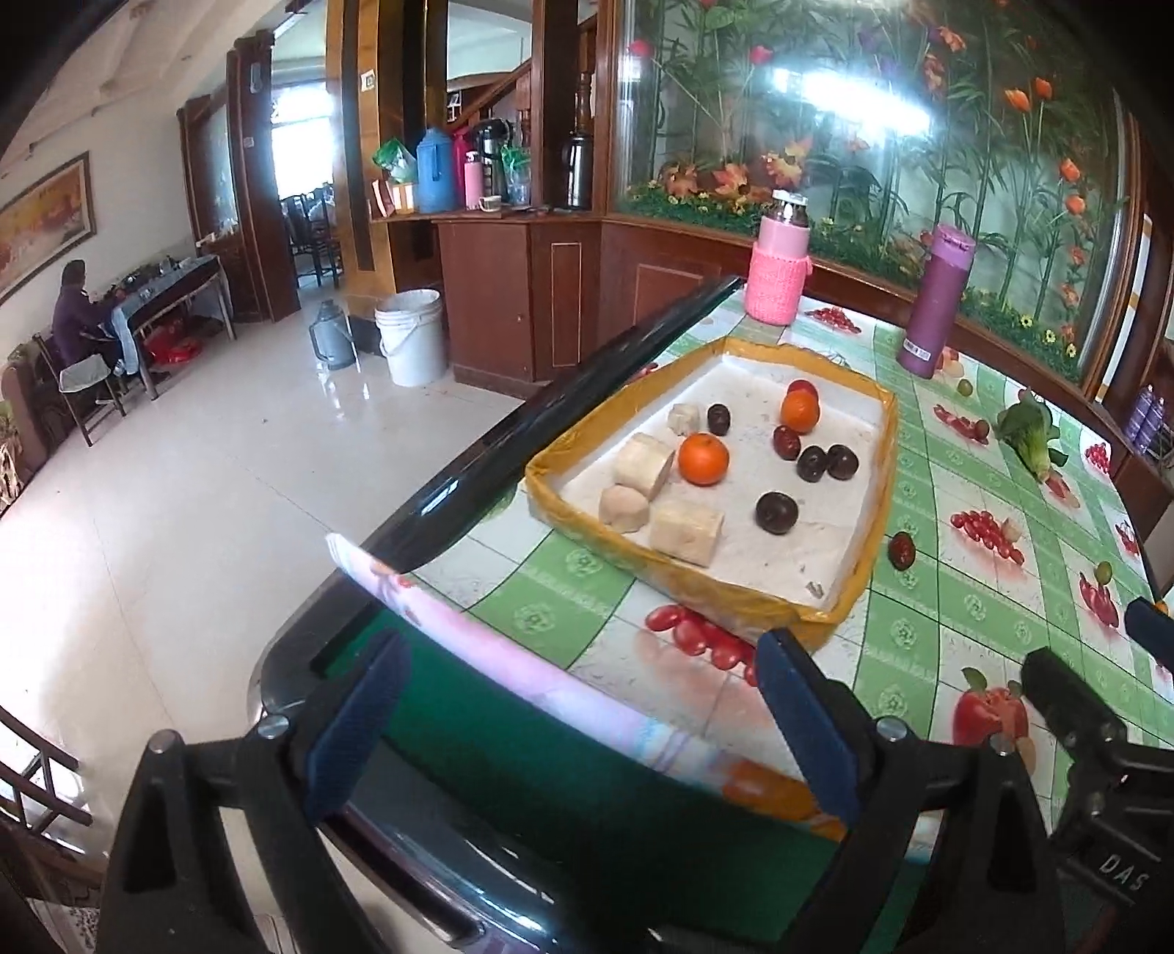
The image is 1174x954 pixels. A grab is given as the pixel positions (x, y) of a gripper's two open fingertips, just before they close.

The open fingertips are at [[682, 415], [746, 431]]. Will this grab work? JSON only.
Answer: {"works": false, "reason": "blocked"}

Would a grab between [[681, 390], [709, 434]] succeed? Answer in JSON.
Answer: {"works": false, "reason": "slips"}

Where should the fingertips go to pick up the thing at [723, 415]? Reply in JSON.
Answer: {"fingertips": [[703, 401], [731, 448]]}

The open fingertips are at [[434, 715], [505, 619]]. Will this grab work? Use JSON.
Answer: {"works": true}

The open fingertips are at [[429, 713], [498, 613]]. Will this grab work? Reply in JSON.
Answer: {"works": true}

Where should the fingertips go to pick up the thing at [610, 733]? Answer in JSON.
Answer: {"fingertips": [[555, 771], [604, 691]]}

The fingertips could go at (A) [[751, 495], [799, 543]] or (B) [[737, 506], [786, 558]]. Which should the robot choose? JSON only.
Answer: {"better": "A", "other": "slips"}

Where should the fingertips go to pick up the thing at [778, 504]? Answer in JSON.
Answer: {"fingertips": [[738, 483], [811, 559]]}

